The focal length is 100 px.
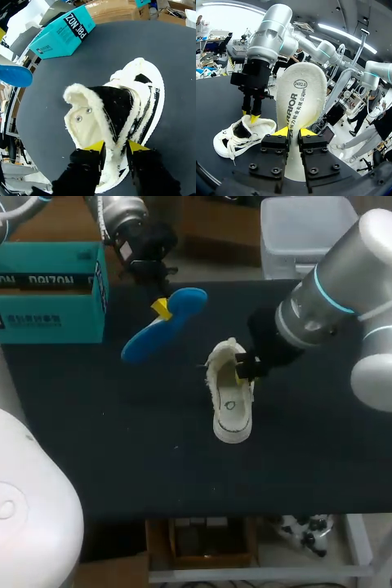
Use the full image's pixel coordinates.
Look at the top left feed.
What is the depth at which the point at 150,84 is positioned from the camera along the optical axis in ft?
0.455

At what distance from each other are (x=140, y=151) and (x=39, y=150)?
13.91 inches

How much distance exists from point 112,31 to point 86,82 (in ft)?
0.831

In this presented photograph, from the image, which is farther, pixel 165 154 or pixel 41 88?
pixel 41 88

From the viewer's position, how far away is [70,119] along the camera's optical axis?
0.128 meters

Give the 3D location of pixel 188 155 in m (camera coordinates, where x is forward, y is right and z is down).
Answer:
(0.104, 0.156, 0.105)

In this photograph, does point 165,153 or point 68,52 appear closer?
point 165,153

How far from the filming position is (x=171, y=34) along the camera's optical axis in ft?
0.714

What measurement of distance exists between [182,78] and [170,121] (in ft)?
0.340

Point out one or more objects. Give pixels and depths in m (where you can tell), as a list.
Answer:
- shoebox (62,31): 0.312 m
- shoe (118,108)

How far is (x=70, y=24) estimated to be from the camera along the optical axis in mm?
322

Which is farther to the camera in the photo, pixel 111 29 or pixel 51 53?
pixel 51 53

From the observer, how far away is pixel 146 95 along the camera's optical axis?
0.128 metres

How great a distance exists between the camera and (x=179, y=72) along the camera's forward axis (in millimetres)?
169

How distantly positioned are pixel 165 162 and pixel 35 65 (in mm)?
1451

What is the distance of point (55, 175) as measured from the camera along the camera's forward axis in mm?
217

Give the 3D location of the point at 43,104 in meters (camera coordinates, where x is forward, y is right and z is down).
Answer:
(0.355, -0.216, 0.021)

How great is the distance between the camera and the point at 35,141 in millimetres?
309
